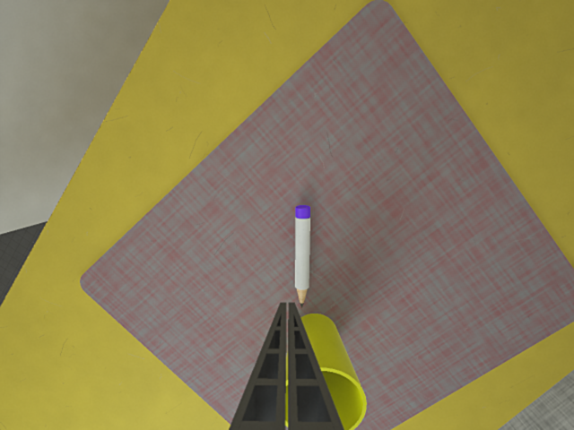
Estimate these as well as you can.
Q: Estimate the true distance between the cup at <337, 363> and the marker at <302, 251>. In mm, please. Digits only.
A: 107
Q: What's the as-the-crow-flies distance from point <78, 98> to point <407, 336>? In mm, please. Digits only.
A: 746
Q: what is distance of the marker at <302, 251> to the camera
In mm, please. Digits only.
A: 282
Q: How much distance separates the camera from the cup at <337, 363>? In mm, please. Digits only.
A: 231
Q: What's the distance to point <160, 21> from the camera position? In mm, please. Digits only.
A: 253
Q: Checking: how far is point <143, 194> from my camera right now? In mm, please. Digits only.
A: 292
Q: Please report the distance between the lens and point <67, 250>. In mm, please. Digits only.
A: 310
